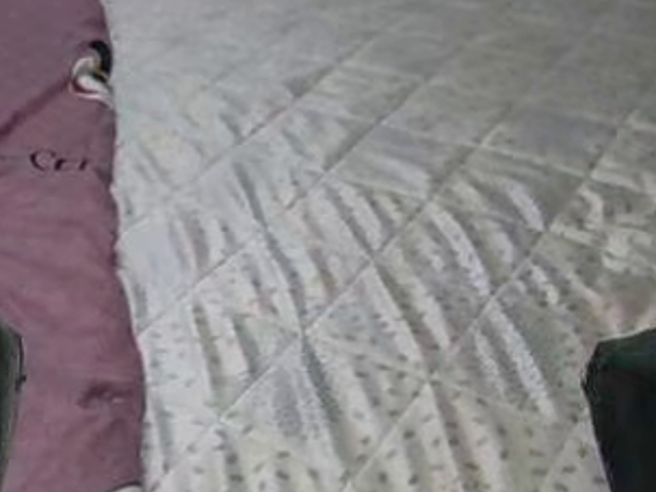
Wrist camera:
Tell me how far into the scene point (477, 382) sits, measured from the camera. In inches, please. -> Depth: 22.7 in.
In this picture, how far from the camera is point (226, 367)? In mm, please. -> It's 584 mm away.
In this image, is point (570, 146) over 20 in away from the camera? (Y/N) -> Y
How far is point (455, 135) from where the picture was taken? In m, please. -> That's 0.814 m.
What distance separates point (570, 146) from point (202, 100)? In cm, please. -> My estimate is 34.4 cm.
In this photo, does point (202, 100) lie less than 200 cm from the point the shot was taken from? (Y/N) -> Y
